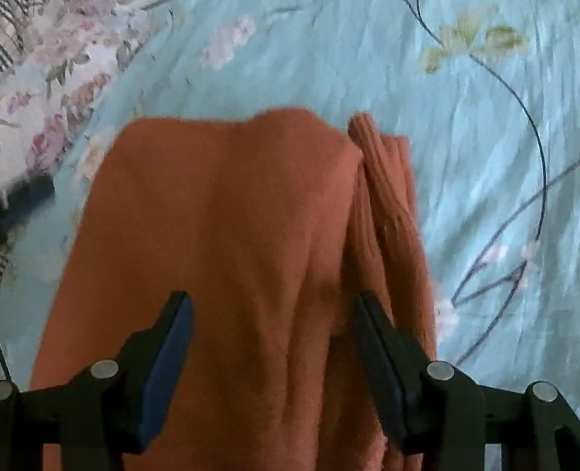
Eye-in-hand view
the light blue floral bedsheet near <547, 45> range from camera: 15.5 centimetres.
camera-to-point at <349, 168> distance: 14.6 centimetres.
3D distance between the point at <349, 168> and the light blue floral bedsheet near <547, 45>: 14.9 centimetres.
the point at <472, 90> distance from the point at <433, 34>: 5.2 centimetres.
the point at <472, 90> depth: 17.8 centimetres.
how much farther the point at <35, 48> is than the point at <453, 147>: 31.2 centimetres.
